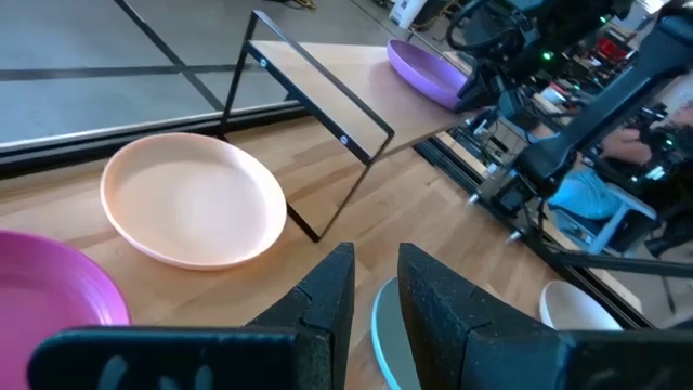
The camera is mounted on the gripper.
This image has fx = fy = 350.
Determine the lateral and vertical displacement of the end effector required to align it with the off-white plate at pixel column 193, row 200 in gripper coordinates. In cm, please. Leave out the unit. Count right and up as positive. -18.4, -8.0
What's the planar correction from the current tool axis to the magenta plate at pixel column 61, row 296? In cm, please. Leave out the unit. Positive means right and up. -22.7, -10.3
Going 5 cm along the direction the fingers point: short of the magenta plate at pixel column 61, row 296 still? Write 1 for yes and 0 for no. 1
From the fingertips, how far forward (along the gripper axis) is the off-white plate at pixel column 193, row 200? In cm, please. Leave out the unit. 26.6
